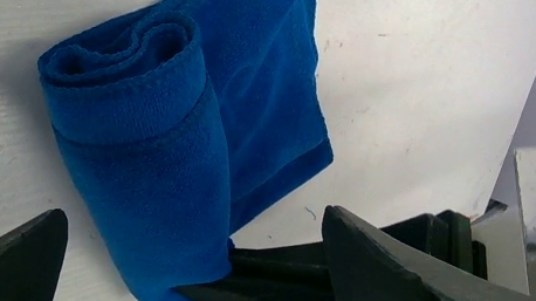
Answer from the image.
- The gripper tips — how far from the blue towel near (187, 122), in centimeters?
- approx 3.7 cm
